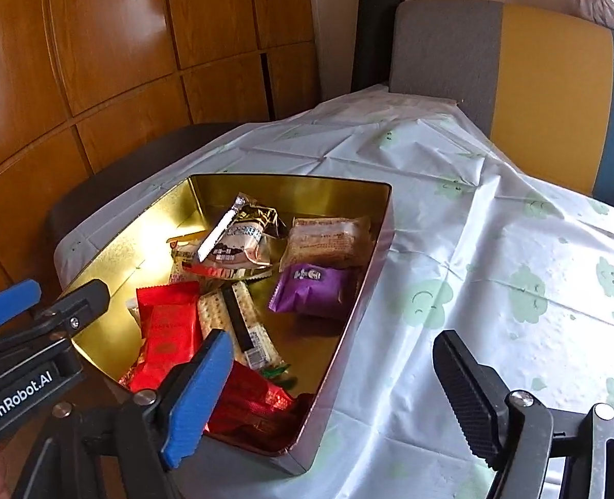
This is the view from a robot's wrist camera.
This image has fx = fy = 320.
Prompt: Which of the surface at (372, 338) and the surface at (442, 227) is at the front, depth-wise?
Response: the surface at (372, 338)

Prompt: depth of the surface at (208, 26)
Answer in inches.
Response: 33.6 in

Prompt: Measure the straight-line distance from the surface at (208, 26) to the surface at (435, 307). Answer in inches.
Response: 43.8 in

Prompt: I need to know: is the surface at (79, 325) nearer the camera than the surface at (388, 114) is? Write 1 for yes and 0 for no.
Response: 1

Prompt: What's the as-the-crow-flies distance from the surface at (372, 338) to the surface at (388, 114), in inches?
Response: 23.5 in

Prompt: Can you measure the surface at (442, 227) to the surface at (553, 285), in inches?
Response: 5.4 in

